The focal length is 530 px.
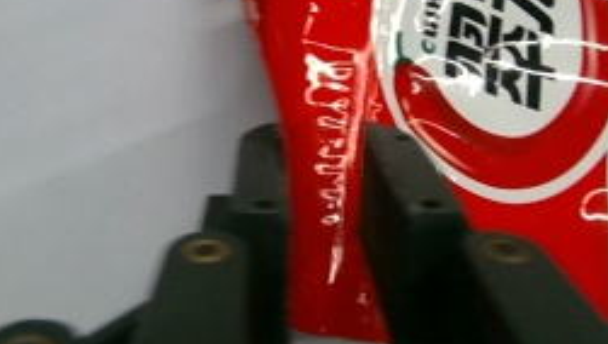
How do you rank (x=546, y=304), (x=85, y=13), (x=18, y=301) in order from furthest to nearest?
(x=85, y=13) > (x=18, y=301) > (x=546, y=304)

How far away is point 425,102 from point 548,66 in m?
0.03

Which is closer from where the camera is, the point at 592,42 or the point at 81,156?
the point at 81,156

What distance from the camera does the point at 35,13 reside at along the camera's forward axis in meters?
0.12

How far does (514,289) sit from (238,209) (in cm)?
3.7

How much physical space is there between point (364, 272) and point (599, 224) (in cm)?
6.2

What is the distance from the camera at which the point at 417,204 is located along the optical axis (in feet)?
0.25

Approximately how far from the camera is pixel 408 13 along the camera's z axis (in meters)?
0.13

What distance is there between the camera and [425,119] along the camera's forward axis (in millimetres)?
124

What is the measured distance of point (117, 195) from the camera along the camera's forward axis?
0.11 metres

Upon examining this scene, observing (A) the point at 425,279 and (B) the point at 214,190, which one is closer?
(A) the point at 425,279

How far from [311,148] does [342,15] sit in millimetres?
43

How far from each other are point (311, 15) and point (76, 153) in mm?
62

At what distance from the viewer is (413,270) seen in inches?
3.02

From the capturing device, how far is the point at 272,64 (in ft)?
0.38

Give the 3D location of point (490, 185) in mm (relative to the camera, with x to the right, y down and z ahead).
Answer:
(42, 3, 123)

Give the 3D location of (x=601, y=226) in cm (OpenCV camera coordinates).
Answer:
(6.6, 1.2, 12.3)

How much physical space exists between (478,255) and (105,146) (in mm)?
83

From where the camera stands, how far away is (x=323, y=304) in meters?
0.09

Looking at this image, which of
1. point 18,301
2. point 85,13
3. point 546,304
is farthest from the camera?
point 85,13

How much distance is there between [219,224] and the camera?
0.261ft

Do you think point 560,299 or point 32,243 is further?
point 32,243

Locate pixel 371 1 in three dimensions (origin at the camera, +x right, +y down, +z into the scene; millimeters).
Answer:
(16, -42, 127)
